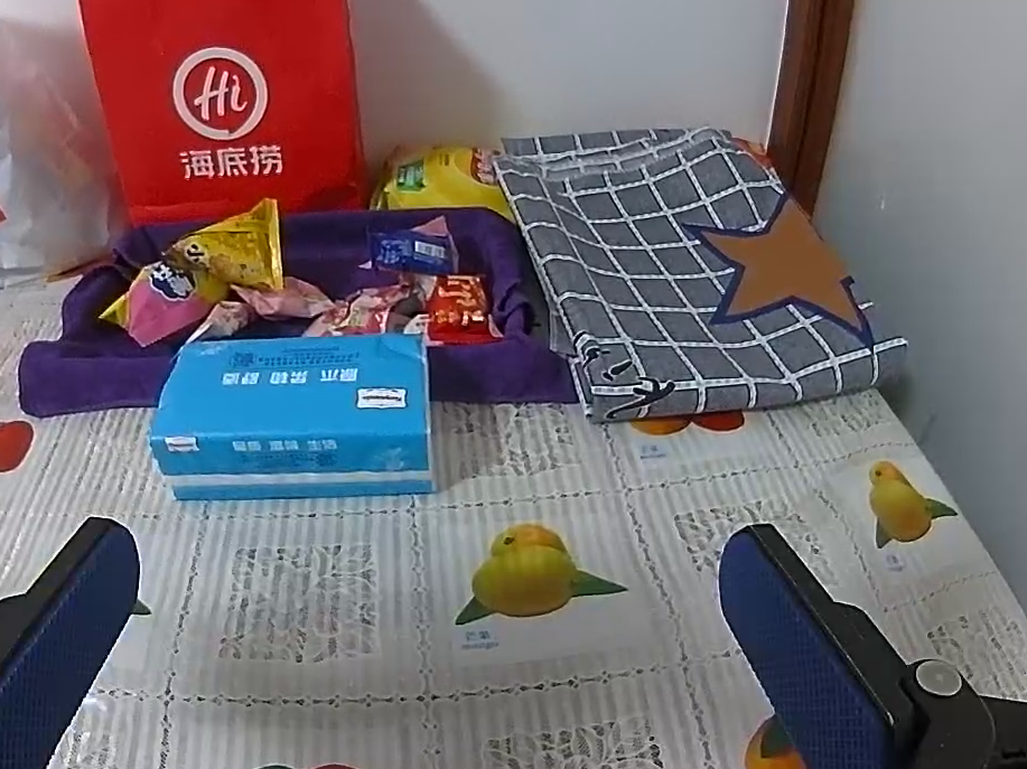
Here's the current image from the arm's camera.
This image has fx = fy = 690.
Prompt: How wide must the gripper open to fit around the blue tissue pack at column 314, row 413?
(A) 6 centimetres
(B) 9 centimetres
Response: B

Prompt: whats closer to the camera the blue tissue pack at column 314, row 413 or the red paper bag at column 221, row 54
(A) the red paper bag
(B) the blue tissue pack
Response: B

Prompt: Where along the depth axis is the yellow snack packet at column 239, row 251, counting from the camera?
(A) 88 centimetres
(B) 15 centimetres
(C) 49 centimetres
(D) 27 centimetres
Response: C

